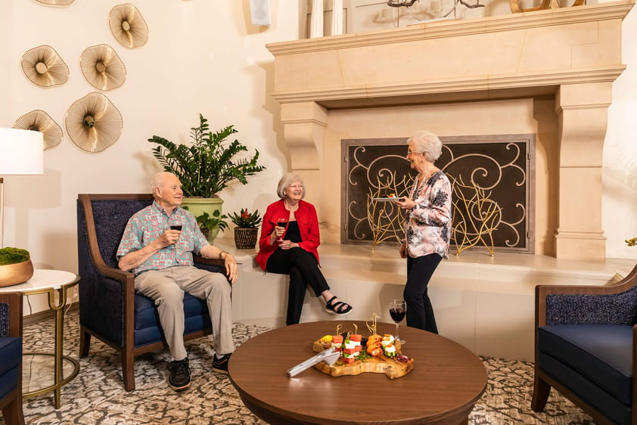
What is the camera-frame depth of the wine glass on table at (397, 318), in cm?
174.6
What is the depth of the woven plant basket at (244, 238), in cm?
393.9
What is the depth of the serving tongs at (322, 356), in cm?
160.5
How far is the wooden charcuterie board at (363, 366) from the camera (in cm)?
161.0
